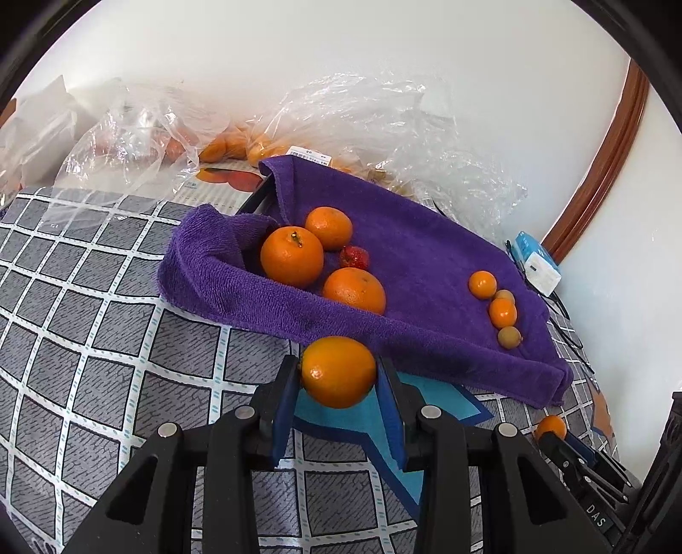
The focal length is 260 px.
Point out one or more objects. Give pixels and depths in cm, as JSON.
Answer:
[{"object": "small red fruit", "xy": [354, 257], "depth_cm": 19.7}, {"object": "purple towel", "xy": [426, 264], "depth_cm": 26.7}]

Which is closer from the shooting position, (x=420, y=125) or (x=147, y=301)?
(x=147, y=301)

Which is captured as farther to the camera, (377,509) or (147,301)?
(147,301)

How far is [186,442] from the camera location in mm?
63

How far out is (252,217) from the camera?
15.8cm

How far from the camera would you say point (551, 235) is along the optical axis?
1.656 ft

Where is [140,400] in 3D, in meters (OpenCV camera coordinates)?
(-0.094, 0.050, 0.092)

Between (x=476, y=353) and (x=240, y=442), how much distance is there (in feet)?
0.50

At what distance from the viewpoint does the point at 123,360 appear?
0.10 m

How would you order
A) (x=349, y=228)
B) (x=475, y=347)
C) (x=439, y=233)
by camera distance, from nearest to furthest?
(x=475, y=347) → (x=349, y=228) → (x=439, y=233)

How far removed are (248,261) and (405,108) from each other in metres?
0.32

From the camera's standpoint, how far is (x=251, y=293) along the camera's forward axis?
0.13 m

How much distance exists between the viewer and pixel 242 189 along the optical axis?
25.1 cm

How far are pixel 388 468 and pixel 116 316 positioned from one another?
0.580ft

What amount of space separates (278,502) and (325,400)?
0.180 ft

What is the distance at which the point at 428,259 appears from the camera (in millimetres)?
276

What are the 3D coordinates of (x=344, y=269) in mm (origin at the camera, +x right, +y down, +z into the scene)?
(4, -16, 165)

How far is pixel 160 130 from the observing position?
0.19m
